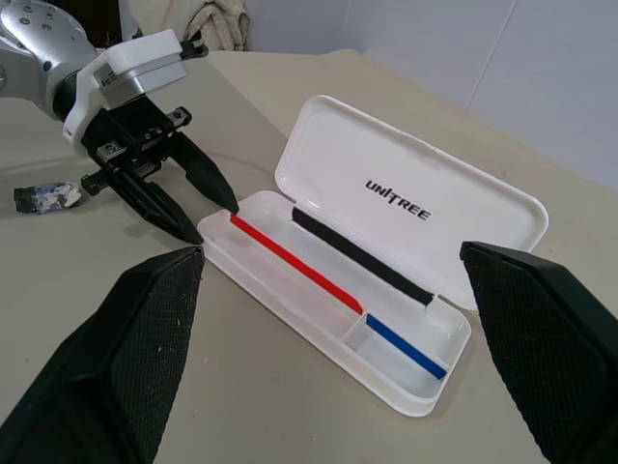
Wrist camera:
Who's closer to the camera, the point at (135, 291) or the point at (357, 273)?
The point at (135, 291).
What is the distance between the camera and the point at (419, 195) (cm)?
25.5 centimeters.
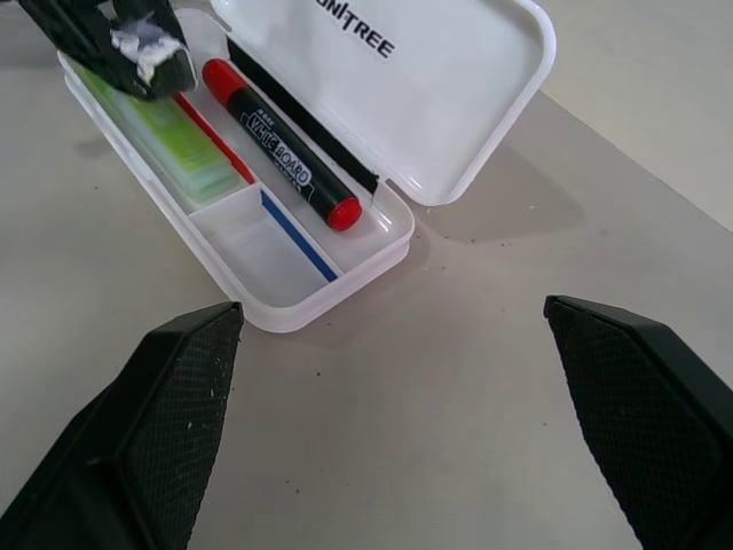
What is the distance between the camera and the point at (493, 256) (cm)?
21.9 centimeters.
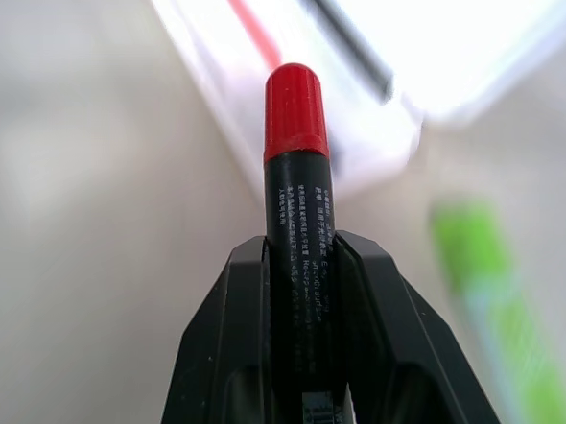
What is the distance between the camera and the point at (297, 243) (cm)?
8.3 centimeters.
